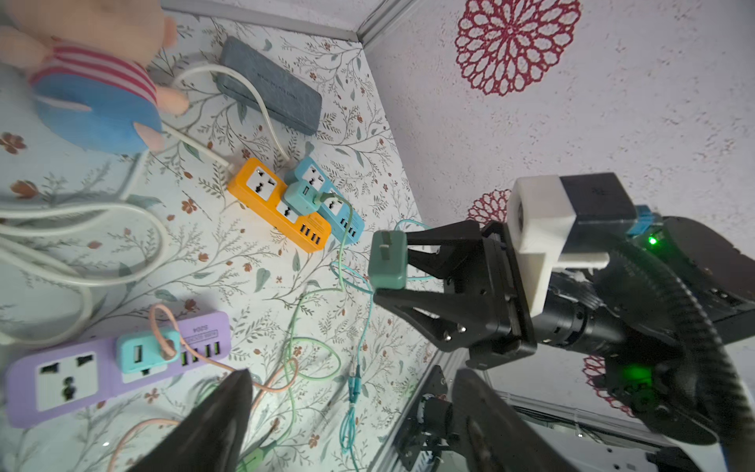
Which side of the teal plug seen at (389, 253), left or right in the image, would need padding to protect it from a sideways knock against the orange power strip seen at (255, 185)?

left

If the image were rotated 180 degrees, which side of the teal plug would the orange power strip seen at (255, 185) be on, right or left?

right

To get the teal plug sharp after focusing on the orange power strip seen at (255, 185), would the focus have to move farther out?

no

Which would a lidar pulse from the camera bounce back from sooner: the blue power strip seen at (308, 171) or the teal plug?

the teal plug

